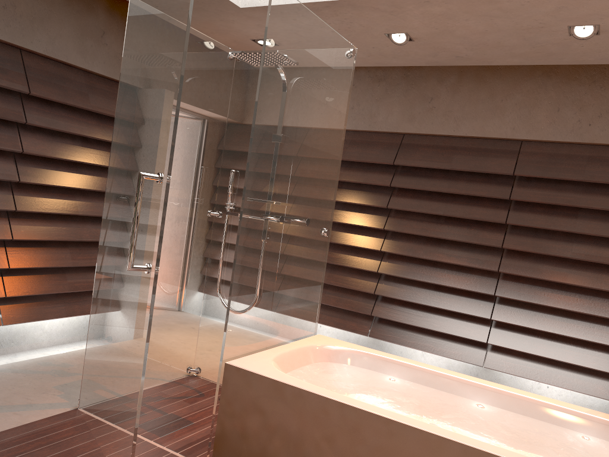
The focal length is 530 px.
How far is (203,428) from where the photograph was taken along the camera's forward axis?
2797 millimetres

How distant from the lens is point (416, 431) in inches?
76.0

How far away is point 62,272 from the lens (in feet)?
12.6

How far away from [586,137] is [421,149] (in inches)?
49.1

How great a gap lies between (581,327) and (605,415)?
1.60 meters

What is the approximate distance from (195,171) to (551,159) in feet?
8.70

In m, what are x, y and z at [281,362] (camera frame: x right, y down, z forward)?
(-0.12, 0.66, 2.60)

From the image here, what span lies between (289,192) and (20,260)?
204 cm

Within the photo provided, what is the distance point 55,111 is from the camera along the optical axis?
3623 millimetres

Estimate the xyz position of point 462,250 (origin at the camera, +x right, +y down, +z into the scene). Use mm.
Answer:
(1289, 177, 4291)

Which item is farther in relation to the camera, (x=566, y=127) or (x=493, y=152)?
(x=493, y=152)

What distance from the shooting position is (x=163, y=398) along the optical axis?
123 inches

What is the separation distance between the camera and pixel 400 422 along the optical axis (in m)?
1.96

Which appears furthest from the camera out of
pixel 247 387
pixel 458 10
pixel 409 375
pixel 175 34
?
pixel 458 10

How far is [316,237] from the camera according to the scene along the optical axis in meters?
2.98

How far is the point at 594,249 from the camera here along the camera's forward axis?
381 cm

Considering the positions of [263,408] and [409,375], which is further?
[409,375]

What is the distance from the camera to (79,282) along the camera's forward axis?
12.9ft

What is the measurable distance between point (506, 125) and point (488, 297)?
138cm

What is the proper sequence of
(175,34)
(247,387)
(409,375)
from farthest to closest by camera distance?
(409,375) > (247,387) > (175,34)

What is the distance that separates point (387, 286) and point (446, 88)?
5.72ft

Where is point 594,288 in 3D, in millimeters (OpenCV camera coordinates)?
(2073, 427, 3771)

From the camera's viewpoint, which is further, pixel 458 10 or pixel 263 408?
pixel 458 10
